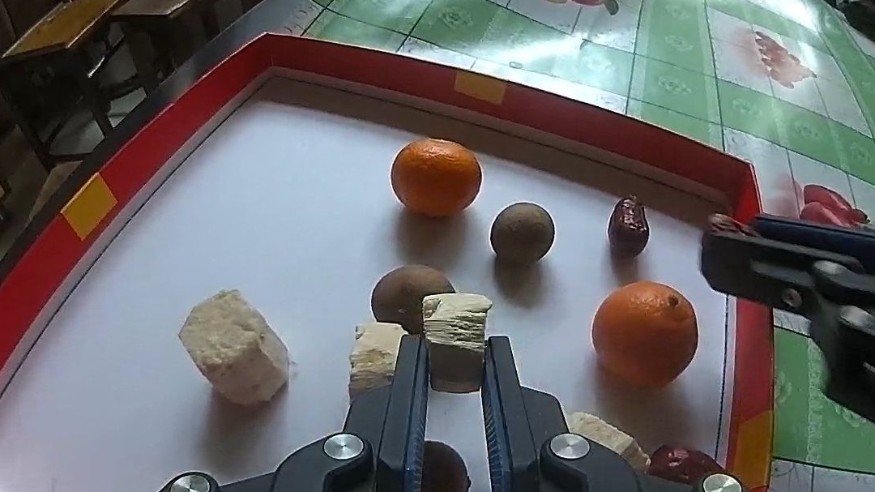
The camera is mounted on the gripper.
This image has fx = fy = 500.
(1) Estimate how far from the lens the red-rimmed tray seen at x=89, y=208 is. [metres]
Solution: 0.172m.
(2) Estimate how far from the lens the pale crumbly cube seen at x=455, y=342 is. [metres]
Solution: 0.114m.
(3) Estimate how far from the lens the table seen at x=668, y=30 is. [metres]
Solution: 0.340m.
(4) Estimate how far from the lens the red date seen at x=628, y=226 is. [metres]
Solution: 0.184m.
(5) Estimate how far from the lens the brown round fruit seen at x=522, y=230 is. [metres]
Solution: 0.176m.
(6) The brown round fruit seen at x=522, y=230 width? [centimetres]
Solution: 2.4cm.
